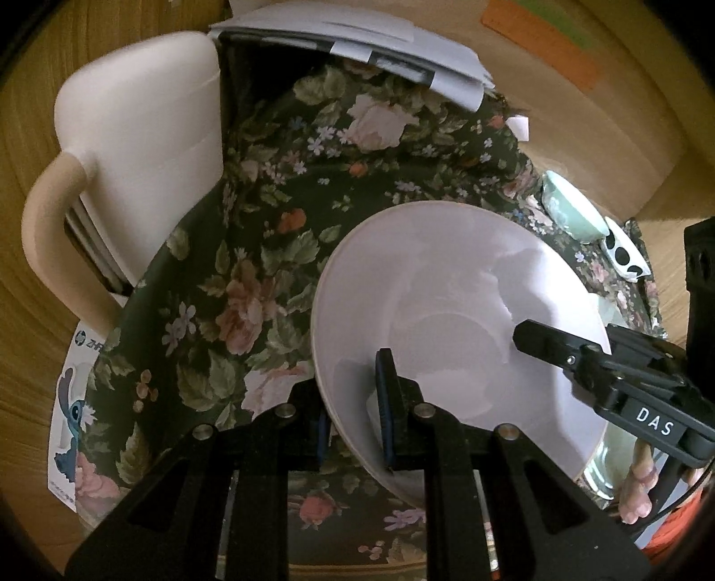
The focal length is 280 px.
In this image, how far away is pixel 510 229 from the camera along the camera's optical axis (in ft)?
0.47

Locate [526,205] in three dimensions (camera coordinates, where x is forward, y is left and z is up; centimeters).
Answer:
(32.0, -23.7, 11.6)

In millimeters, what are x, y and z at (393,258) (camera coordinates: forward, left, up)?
(131, -17, 14)

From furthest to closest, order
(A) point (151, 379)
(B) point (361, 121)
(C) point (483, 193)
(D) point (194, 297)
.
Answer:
(C) point (483, 193), (B) point (361, 121), (D) point (194, 297), (A) point (151, 379)

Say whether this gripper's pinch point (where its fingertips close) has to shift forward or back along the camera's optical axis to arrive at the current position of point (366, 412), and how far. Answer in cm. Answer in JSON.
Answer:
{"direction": "back", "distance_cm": 3.8}

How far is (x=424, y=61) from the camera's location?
133 millimetres

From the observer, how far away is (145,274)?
3.33 inches

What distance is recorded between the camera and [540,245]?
0.14 metres

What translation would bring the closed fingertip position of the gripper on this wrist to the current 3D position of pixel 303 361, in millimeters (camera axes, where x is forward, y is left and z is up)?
(6, 28, -4)

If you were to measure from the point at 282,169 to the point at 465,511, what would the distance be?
0.800 feet

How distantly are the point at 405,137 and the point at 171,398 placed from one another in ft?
0.83

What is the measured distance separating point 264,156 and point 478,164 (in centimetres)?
22.0

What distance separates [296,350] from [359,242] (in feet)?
0.22

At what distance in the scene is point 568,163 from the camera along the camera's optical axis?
330 millimetres

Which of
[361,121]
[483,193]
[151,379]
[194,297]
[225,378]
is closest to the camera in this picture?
[151,379]

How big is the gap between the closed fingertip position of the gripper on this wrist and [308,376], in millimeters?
27

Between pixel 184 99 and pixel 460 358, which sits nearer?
pixel 184 99

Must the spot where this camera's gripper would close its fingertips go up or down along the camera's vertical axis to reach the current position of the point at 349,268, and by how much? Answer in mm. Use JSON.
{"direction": "up", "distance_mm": 43}

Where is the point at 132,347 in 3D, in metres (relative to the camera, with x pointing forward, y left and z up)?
(0.077, 0.087, -0.023)

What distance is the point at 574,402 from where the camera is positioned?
0.10 meters

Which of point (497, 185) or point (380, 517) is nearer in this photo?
point (380, 517)

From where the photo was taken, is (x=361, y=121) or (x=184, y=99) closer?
(x=184, y=99)

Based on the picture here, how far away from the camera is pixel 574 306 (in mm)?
125

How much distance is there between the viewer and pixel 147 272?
3.35 inches

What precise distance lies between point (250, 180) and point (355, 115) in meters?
0.10

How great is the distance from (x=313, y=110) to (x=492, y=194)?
22.7 centimetres

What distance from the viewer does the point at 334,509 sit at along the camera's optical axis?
0.10 meters
